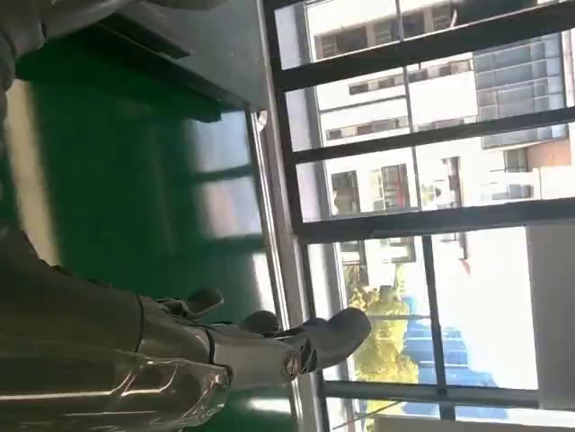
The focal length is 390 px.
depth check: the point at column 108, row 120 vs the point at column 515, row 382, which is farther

The point at column 515, row 382

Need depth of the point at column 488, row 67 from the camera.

2.60 m

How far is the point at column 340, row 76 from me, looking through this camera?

2.69 m

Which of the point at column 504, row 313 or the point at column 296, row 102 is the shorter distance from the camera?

The point at column 504, row 313

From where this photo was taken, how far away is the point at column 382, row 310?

2.93 m

